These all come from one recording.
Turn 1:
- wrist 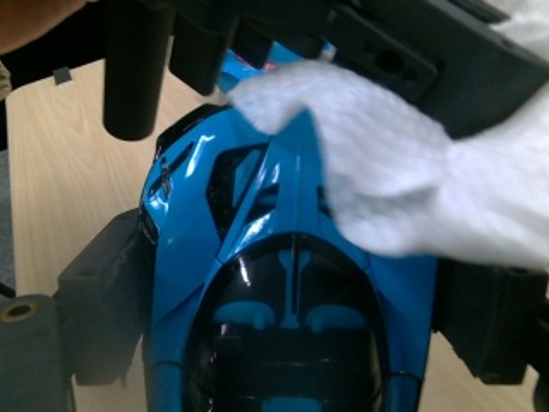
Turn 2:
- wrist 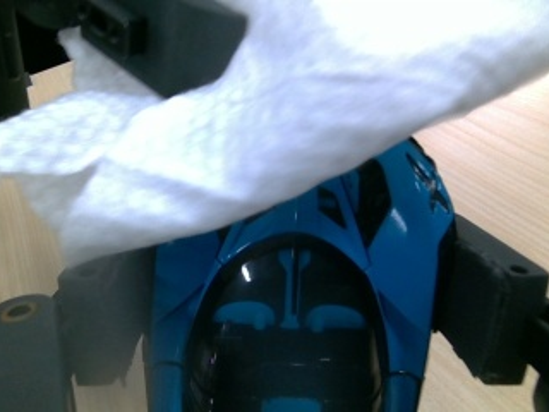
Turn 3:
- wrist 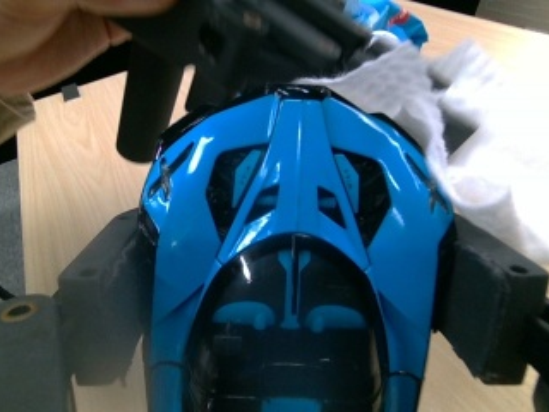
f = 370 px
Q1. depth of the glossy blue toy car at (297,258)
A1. Approximately 0.070 metres

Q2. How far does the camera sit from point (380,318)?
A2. Approximately 0.073 metres

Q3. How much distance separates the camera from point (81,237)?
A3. Approximately 0.280 metres

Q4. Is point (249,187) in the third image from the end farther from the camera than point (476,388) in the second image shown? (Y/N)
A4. N

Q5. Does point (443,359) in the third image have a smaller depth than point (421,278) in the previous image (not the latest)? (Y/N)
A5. N

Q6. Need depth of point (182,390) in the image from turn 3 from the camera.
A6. Approximately 0.072 metres

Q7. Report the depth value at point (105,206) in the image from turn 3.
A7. Approximately 0.303 metres

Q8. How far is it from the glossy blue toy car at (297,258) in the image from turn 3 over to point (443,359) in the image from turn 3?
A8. Approximately 0.163 metres

